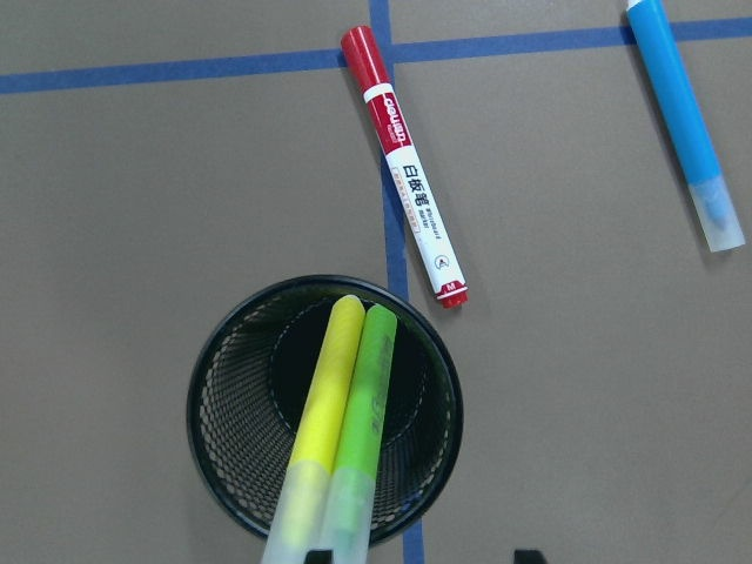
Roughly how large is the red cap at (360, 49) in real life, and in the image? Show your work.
True span ≈ 3.0 cm
Opposite edges: (352, 28), (374, 85)
Span in pixels = √((374 − 352)² + (85 − 28)²) = 61 px
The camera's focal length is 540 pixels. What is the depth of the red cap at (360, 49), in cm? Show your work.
Depth = focal length × true span / span in pixels = 540 × 3.0 / 61 = 26.6 cm
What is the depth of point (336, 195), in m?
0.28
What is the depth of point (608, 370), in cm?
26.8
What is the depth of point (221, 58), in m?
0.28
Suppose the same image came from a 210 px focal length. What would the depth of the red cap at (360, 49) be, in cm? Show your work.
Depth = focal length × true span / span in pixels = 210 × 3.0 / 61 = 10.3 cm
